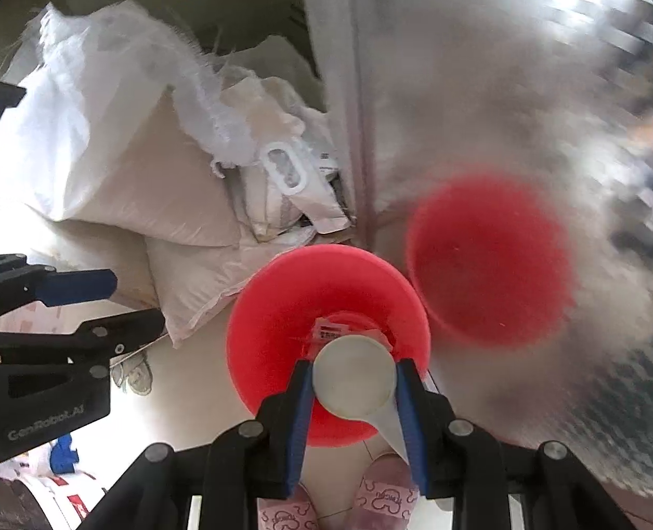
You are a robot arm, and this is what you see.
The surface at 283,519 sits 43cm from the camera.
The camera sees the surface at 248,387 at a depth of 35cm.
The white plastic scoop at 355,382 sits 11cm from the camera.
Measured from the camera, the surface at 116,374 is 59cm away.
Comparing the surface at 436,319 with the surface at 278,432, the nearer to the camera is the surface at 278,432.
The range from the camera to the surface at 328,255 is 36cm.
